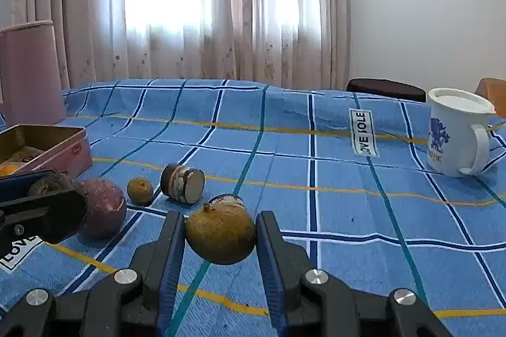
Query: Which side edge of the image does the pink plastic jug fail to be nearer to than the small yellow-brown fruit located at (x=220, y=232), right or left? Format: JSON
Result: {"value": "right"}
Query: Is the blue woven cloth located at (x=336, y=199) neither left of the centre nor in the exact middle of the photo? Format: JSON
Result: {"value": "yes"}
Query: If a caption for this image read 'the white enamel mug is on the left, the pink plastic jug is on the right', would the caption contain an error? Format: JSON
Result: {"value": "yes"}
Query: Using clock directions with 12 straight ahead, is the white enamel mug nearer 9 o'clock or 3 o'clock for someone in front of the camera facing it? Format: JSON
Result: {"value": "9 o'clock"}
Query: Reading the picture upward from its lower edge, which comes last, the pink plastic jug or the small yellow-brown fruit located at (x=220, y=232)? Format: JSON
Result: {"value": "the pink plastic jug"}
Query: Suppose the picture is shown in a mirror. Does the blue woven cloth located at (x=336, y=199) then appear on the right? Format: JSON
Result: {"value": "no"}
